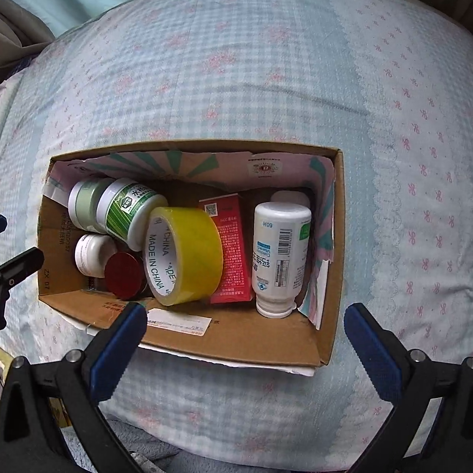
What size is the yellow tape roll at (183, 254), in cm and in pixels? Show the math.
Actual span ≈ 8.5 cm
Edge pixels: (179, 207), (186, 302)
Span in the image = sqrt((186 - 179)^2 + (302 - 207)^2) = 95 px
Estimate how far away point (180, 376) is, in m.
0.26
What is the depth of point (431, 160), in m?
0.22
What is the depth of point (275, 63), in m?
0.25
